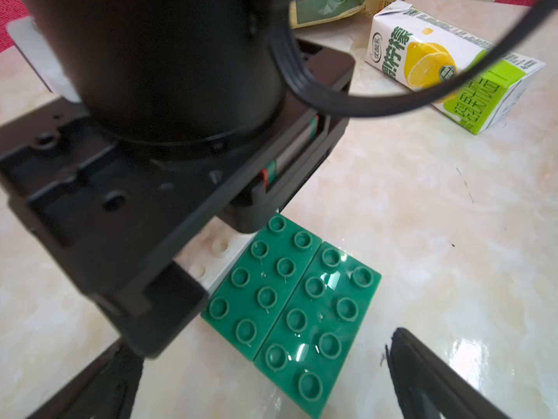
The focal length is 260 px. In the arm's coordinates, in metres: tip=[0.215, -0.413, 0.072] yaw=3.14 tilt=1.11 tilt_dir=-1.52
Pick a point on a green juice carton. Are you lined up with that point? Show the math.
Green juice carton: pixel (418, 49)
Going straight down, the gripper lands at: (273, 346)
Gap right in the image ≈ 0.126 m
Gap up in the image ≈ 0.203 m
Image right, in the arm's axes = (cos(yaw), sin(yaw)) = (cos(3.14), sin(3.14)) = (-1.000, 0.002)
Image up, in the arm's axes = (-sin(yaw), cos(yaw)) = (-0.002, -1.000)
Move = gap right × image right + gap up × image up = 0.126 × (-1.000, 0.002) + 0.203 × (-0.002, -1.000) = (-0.126, -0.203) m
New position = tip + move = (0.215, -0.413) + (-0.126, -0.203) = (0.089, -0.616) m
Length of the move = √((-0.126)² + (-0.203)²) = 0.239 m
Lined up (within 0.02 m)? 0.239 ≥ 0.02, so no
